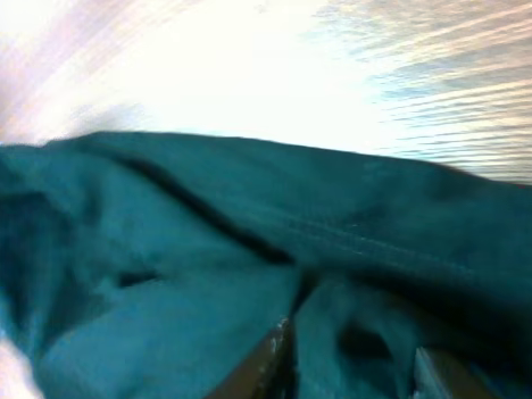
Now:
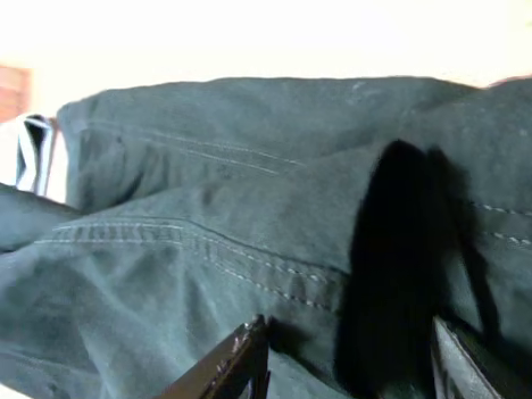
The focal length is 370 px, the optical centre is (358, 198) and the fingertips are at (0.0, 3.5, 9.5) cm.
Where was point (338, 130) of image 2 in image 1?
[351, 202]
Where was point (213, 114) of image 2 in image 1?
[227, 173]
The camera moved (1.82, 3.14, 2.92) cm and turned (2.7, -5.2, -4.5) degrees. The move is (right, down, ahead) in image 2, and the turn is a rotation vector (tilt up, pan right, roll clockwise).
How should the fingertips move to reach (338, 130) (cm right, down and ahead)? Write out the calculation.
Same point in image 1: (351, 202)
Lens distortion: small
Without the rotation = (351, 202) rotated by (-2.7, 5.2, 4.5) degrees = (384, 220)
Parallax in y = 220 − 130 = 90 px
Pixels from centre = 220 − 198 = 22 px
Depth = (focal length × move down − pixels from centre × move ahead) / parallax = (370 × 3.14 − 22 × 2.92) / 90 = (1161.8 − 64.24) / 90 = 1097.56 / 90 = 12.2 cm
Right of the camera = (x − centre x) × depth / focal length = (338 − 358) × 12.2 / 370 = -0.7 cm
Down from the camera = (y − centre y) × depth / focal length = (130 − 198) × 12.2 / 370 = -2.2 cm
From the fingertips = (right, down, depth) − fingertips = (-0.7, -2.2, 12.2) − (0.0, 3.5, 9.5) = (-0.7, -5.7, 2.7) cm
Would the fingertips close on that exact spot? no
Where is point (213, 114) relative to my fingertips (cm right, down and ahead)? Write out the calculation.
Same point in image 1: (227, 173)
Lens distortion: small
Without the rotation = (227, 173) rotated by (-2.7, 5.2, 4.5) degrees = (266, 182)
Parallax in y = 182 − 114 = 68 px
Pixels from centre = 182 − 198 = -16 px
Depth = (focal length × move down − pixels from centre × move ahead) / parallax = (370 × 3.14 − (-16) × 2.92) / 68 = (1161.8 − (-46.72)) / 68 = 1208.52 / 68 = 17.8 cm
Right of the camera = (x − centre x) × depth / focal length = (213 − 358) × 17.8 / 370 = -7.0 cm
Down from the camera = (y − centre y) × depth / focal length = (114 − 198) × 17.8 / 370 = -4.0 cm
From the fingertips = (right, down, depth) − fingertips = (-7.0, -4.0, 17.8) − (0.0, 3.5, 9.5) = (-7.0, -7.5, 8.3) cm
Would the fingertips close on that exact spot? no
